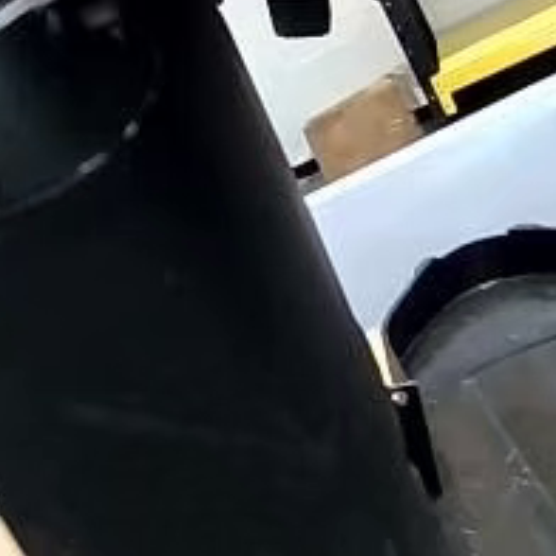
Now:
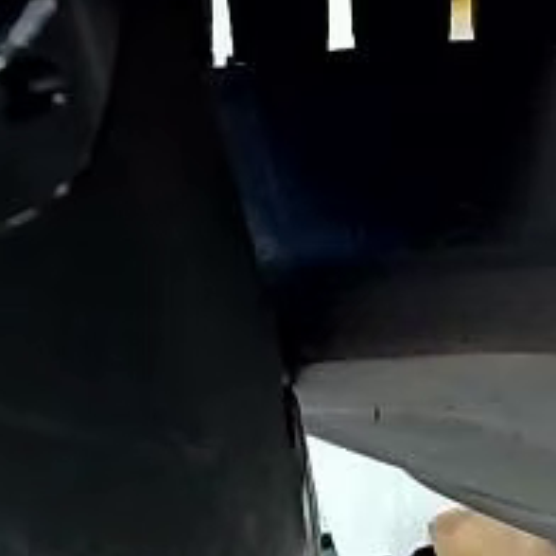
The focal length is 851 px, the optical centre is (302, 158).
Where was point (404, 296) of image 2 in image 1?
moved
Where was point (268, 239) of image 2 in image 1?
moved
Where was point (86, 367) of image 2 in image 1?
on the gripper
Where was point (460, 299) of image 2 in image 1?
moved
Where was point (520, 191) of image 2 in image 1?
moved
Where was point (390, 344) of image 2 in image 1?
moved
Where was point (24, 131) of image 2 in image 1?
on the gripper
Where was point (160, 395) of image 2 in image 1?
on the gripper
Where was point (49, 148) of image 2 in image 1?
on the gripper
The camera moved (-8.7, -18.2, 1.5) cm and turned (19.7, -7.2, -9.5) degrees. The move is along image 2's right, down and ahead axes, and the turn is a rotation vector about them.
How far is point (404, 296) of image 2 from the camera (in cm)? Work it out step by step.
Match in image 1: it moved, so can't triangulate
Estimated depth ≈ 9.1 cm
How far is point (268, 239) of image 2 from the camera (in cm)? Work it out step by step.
Match in image 1: it moved, so can't triangulate
Estimated depth ≈ 9.7 cm
